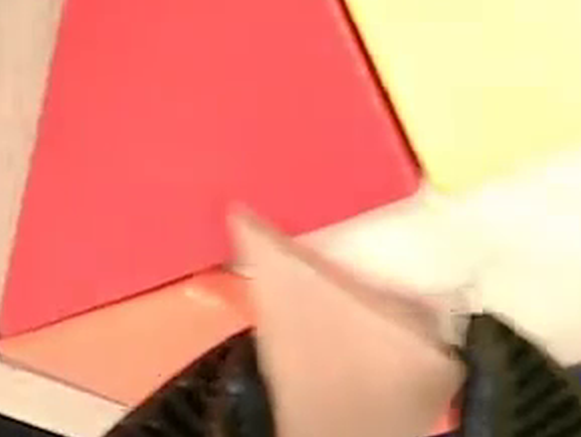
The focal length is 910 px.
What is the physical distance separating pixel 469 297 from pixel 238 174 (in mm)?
41

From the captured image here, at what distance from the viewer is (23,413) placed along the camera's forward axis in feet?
0.508

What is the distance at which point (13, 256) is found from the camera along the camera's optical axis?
0.140m

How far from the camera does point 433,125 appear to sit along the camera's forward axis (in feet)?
0.398

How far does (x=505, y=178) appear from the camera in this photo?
13.0 centimetres

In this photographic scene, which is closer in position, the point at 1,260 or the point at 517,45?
the point at 517,45

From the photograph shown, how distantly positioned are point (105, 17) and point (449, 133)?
0.155 ft

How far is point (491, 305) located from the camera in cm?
14.0

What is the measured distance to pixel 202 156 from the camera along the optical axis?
5.04 inches

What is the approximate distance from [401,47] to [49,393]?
8.1cm

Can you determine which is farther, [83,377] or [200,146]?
[83,377]

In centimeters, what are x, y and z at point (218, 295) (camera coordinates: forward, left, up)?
(13.9, 1.1, -1.2)

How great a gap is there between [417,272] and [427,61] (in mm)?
35

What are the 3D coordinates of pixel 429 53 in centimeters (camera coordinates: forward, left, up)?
(11.7, -1.8, 2.1)

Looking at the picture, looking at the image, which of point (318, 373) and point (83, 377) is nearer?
point (318, 373)

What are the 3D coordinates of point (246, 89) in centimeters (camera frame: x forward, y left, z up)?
(12.3, 0.6, 1.7)

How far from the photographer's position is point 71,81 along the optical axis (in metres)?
0.126

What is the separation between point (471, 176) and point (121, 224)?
5.1cm

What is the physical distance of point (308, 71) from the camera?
0.120 meters

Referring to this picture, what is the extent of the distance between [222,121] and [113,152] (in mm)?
16

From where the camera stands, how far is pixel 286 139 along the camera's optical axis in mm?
125
